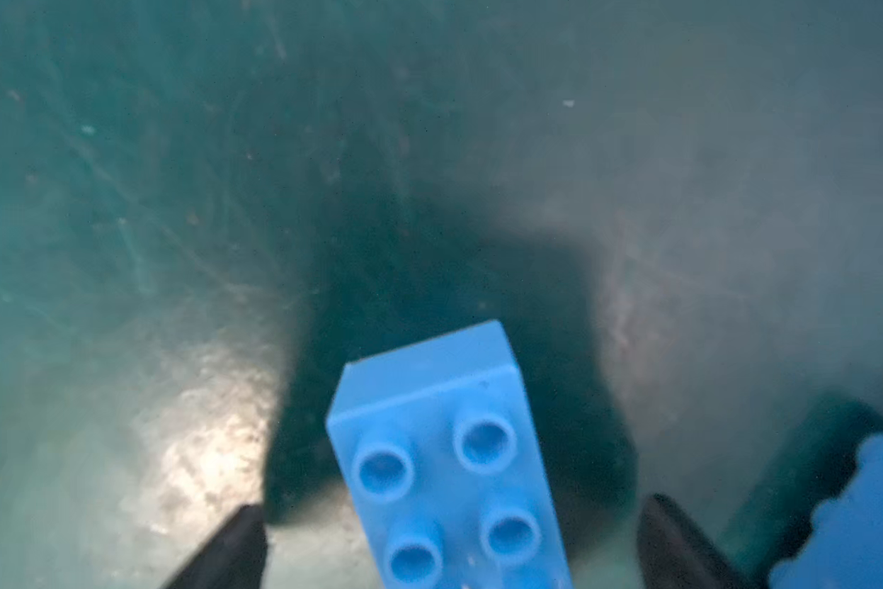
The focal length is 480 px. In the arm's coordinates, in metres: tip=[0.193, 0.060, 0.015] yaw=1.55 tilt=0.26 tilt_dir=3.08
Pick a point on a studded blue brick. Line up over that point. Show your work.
Studded blue brick: at (430, 417)
Going straight down, the gripper lands at: (429, 531)
Offset right in the image ~ 0.000 m
Offset up in the image ~ 0.031 m
Image right, in the arm's axes = (cos(yaw), sin(yaw)) = (cos(1.55), sin(1.55)) = (0.021, 1.000)
Image up, in the arm's axes = (-sin(yaw), cos(yaw)) = (-1.000, 0.021)
Move = offset right * image right + offset up * image up = 0.000 * (0.021, 1.000) + 0.031 * (-1.000, 0.021) = (-0.031, 0.001) m
Goal = tip + move = (0.193, 0.060) + (-0.031, 0.001) = (0.162, 0.061) m
Distance to move = sqrt((-0.031)**2 + 0.001**2) = 0.031 m
Lined up already (within 0.02 m)? 0.031 >= 0.02, so no
